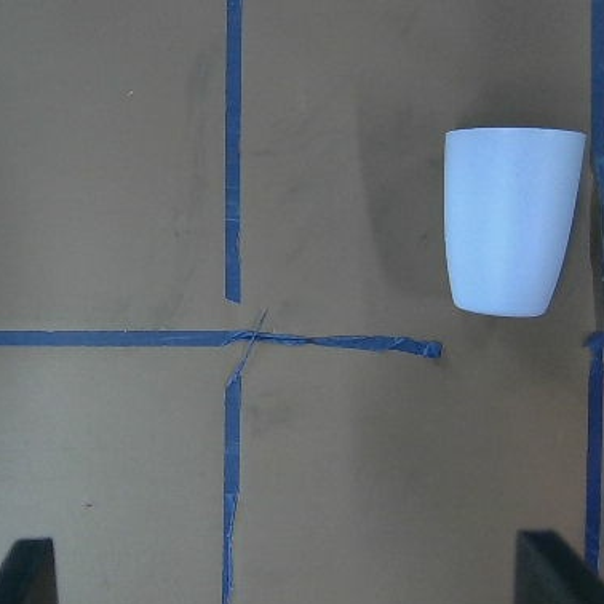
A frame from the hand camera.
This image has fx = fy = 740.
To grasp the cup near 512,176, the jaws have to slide right.
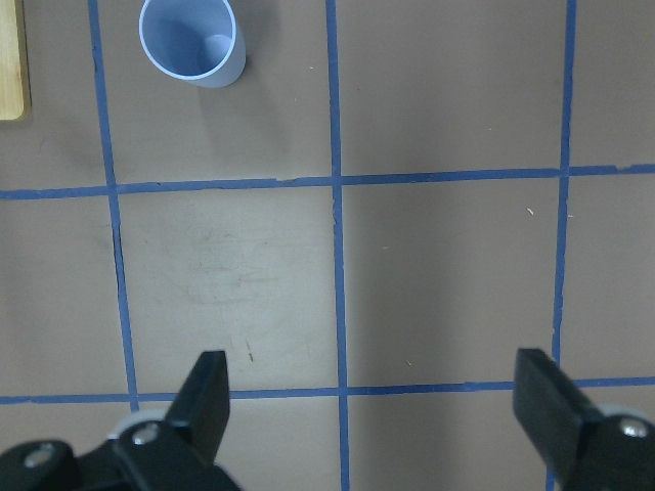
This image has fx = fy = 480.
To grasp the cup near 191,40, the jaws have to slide left.
